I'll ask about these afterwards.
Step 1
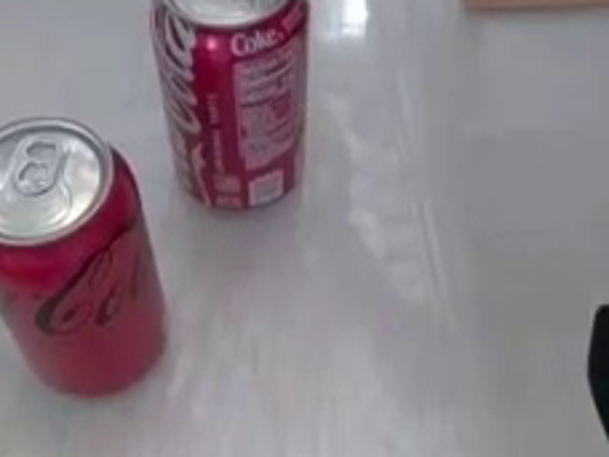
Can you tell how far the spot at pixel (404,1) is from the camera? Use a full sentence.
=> The distance between the lens and the spot at pixel (404,1) is 519 mm.
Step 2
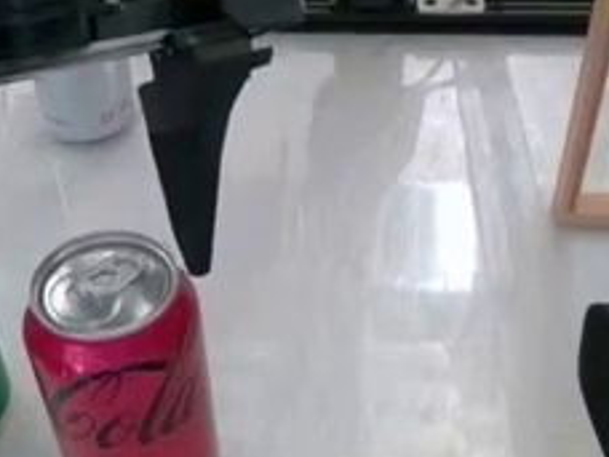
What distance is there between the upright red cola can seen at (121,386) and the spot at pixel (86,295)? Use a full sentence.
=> The distance of the upright red cola can seen at (121,386) from the spot at pixel (86,295) is about 34 mm.
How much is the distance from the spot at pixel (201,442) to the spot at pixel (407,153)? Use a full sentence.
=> Measured point to point, the spot at pixel (201,442) and the spot at pixel (407,153) are 300 mm apart.
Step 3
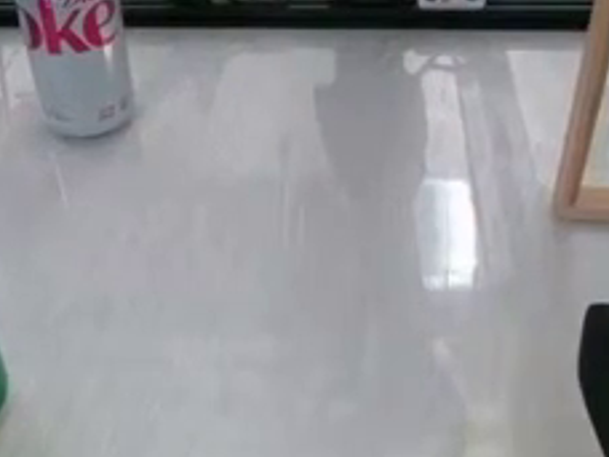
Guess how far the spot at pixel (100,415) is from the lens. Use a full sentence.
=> The camera sees the spot at pixel (100,415) at a depth of 417 mm.
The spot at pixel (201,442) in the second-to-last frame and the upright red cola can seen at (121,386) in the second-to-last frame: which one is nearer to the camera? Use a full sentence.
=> Of the spot at pixel (201,442) in the second-to-last frame and the upright red cola can seen at (121,386) in the second-to-last frame, the lower depth value goes to the upright red cola can seen at (121,386) in the second-to-last frame.
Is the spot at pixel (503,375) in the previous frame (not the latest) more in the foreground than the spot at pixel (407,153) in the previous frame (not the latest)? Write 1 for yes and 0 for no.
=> 1
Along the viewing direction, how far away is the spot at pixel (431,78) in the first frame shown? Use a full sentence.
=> The distance between the camera and the spot at pixel (431,78) in the first frame shown comes out to 483 mm.
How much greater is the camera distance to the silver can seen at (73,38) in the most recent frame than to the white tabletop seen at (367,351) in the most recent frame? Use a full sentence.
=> The difference in camera distance, the silver can seen at (73,38) in the most recent frame minus the white tabletop seen at (367,351) in the most recent frame, is 89 mm.
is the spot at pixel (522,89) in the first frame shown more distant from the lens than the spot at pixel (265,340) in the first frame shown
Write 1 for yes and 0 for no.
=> 1
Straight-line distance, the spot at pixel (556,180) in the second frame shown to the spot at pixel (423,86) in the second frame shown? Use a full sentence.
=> Taking depth into account, the spot at pixel (556,180) in the second frame shown and the spot at pixel (423,86) in the second frame shown are 133 mm apart.
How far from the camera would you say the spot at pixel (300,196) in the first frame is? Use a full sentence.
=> The range from the camera to the spot at pixel (300,196) in the first frame is 438 mm.
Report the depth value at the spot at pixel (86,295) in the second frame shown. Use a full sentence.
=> Seen from the camera, the spot at pixel (86,295) in the second frame shown lies at a depth of 296 mm.
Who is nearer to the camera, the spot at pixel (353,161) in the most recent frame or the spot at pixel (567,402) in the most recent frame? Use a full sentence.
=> Depth-wise, of the spot at pixel (353,161) in the most recent frame and the spot at pixel (567,402) in the most recent frame, the nearer is the spot at pixel (567,402) in the most recent frame.
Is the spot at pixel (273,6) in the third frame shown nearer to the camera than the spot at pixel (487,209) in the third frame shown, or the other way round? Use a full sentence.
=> The nearer to the camera, of the spot at pixel (487,209) in the third frame shown and the spot at pixel (273,6) in the third frame shown, is the spot at pixel (487,209) in the third frame shown.
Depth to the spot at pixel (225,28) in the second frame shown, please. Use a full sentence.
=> The camera is separated from the spot at pixel (225,28) in the second frame shown by 281 mm.
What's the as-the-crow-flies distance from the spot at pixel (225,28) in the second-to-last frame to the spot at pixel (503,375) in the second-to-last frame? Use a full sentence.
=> As the crow flies, the spot at pixel (225,28) in the second-to-last frame to the spot at pixel (503,375) in the second-to-last frame is 244 mm.
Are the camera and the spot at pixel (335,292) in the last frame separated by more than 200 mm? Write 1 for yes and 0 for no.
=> 1
